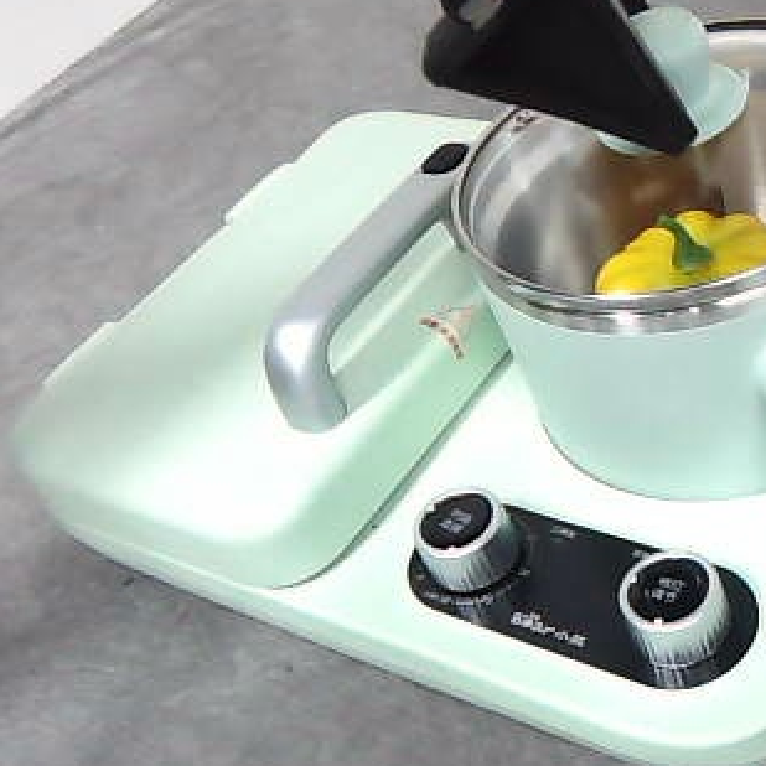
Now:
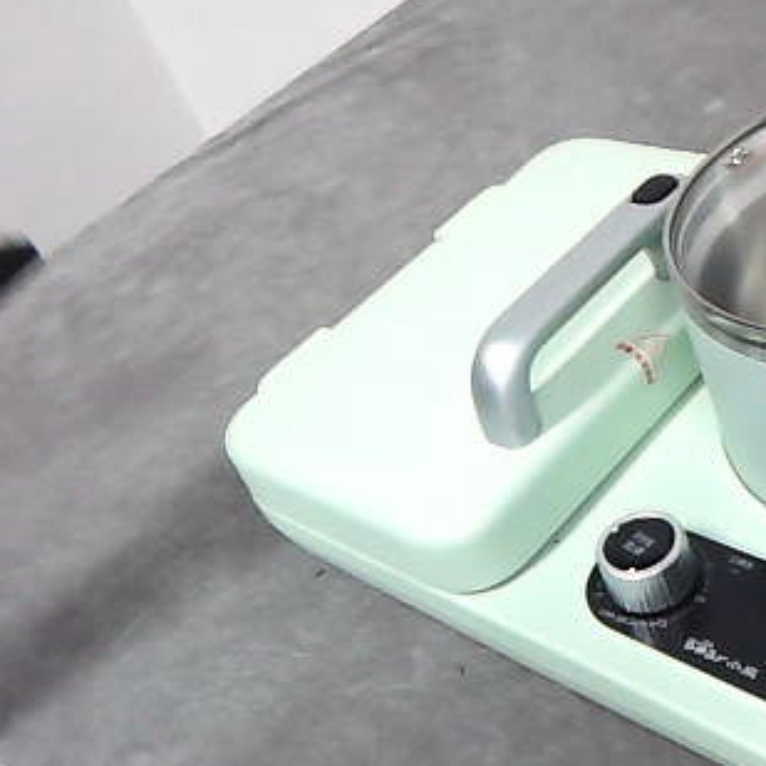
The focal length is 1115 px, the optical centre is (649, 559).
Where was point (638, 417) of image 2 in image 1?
[450, 394]
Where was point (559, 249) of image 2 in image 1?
[355, 225]
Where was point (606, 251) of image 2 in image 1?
[398, 224]
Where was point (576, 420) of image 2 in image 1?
[383, 399]
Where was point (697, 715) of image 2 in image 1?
[528, 688]
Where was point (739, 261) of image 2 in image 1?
[537, 228]
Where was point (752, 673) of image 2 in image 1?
[579, 641]
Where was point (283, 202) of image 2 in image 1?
[66, 194]
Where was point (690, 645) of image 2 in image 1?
[517, 620]
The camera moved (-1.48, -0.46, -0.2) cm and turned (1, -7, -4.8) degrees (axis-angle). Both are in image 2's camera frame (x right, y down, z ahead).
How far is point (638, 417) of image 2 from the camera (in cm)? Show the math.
Match in image 1: (450, 394)
Lens distortion: small
With the camera's turn undone = (450, 394) rotated by (-1, 7, 4.8) degrees = (602, 406)
Parallax in x = 602 − 638 = -36 px
Pixels from centre = 602 − 649 = -47 px
Depth = (focal length × move right − pixels from centre × move ahead) ÷ parallax = (1115 × (-1.48) − (-47) × (-0.2)) ÷ (-36) = (-1650.2 − 9.4) ÷ (-36) = -1659.6 ÷ (-36) = 46.1 cm
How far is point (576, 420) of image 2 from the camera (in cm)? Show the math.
Match in image 1: (383, 399)
Lens distortion: small
With the camera's turn undone = (383, 399) rotated by (-1, 7, 4.8) degrees = (537, 406)
Parallax in x = 537 − 576 = -39 px
Pixels from centre = 537 − 649 = -112 px
Depth = (focal length × move right − pixels from centre × move ahead) ÷ parallax = (1115 × (-1.48) − (-112) × (-0.2)) ÷ (-39) = (-1650.2 − 22.4) ÷ (-39) = -1672.6 ÷ (-39) = 42.9 cm
